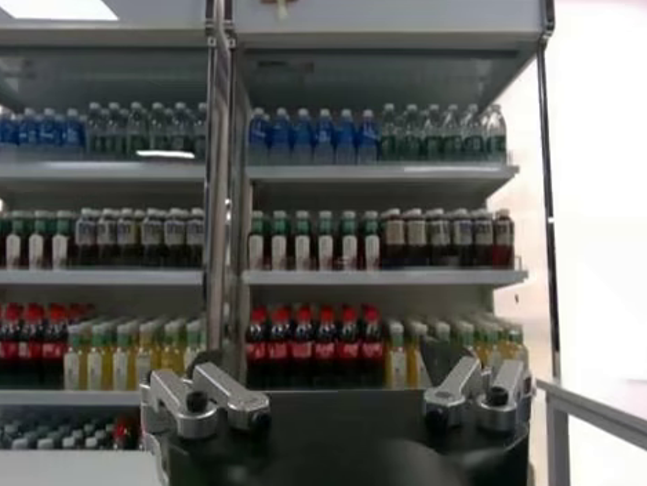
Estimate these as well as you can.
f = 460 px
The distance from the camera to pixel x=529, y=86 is 77.1 inches.
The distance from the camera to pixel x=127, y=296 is 66.7 inches.
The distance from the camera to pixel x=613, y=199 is 78.2 inches.
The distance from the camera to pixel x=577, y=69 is 80.5 inches.
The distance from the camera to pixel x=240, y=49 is 56.2 inches.
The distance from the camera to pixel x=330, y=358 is 54.2 inches.
